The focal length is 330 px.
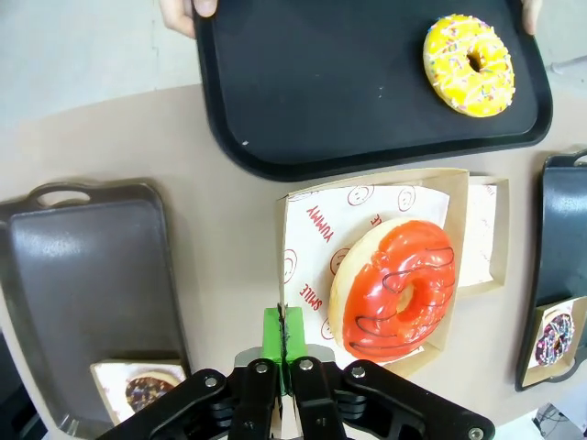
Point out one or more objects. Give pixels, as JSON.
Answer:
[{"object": "red donut", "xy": [396, 289]}]

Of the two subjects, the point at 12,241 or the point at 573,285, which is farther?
the point at 573,285

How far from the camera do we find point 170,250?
366mm

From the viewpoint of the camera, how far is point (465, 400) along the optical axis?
439 mm

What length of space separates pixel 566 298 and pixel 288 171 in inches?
21.34

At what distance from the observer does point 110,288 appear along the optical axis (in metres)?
0.367

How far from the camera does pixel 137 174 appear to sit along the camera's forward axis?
0.353m

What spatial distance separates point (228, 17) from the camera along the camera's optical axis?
24.4cm

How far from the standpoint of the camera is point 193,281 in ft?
1.235

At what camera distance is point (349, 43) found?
9.98 inches

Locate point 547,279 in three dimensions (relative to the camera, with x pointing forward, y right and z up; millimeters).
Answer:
(416, 417, -85)

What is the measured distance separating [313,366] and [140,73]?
14.64 inches

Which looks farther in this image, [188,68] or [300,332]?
[188,68]

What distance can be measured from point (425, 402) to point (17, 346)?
56.5 cm

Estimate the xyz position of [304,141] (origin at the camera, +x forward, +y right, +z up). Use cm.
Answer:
(27.3, 1.4, 7.1)

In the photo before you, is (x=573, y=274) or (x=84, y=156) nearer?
(x=84, y=156)

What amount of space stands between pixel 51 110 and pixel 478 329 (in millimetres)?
658

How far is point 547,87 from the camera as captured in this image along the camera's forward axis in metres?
0.270
